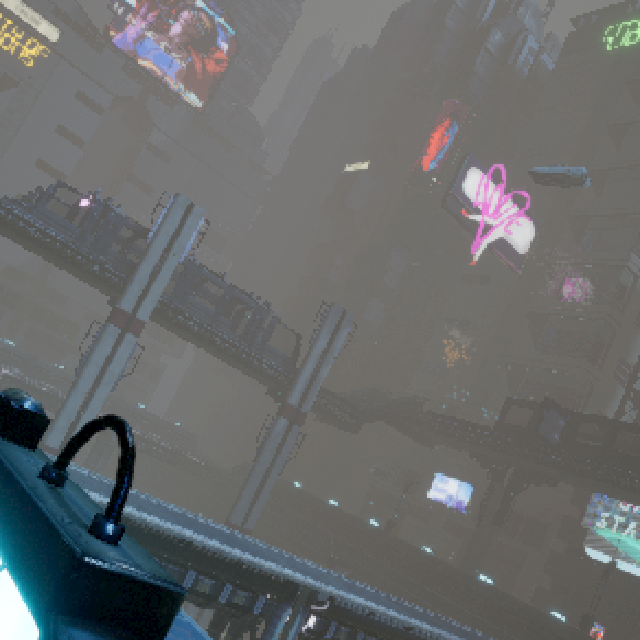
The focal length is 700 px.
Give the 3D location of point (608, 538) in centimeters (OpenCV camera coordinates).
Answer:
(2158, 1658, 5398)

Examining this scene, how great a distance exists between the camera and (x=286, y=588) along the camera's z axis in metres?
21.1

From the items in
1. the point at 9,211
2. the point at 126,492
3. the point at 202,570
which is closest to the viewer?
the point at 126,492

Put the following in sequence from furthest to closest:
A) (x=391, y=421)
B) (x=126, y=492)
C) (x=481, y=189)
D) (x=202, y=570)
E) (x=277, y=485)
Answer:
(x=481, y=189)
(x=277, y=485)
(x=391, y=421)
(x=202, y=570)
(x=126, y=492)

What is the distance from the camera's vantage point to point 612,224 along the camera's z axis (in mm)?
75418

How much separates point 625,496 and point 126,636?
5173 centimetres

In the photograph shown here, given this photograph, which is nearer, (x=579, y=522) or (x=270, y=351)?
(x=270, y=351)

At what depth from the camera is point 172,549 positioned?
737 inches

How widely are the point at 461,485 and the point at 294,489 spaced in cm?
1721

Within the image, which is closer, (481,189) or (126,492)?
(126,492)

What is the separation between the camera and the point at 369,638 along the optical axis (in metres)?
23.6

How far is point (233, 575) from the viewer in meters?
20.0

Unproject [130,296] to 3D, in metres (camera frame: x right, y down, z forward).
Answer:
(-11.54, -1.32, 41.70)

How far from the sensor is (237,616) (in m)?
20.9

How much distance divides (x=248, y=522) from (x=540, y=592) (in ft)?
81.2

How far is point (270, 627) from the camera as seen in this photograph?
21186 mm

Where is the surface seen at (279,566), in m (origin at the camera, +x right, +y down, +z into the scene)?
(-1.32, 7.71, 21.57)

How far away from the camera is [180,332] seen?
47360 millimetres

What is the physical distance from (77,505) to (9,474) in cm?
15

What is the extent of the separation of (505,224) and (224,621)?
63282 millimetres

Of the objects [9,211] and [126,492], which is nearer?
[126,492]

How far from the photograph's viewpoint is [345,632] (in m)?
22.9

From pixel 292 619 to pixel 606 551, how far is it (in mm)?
39631
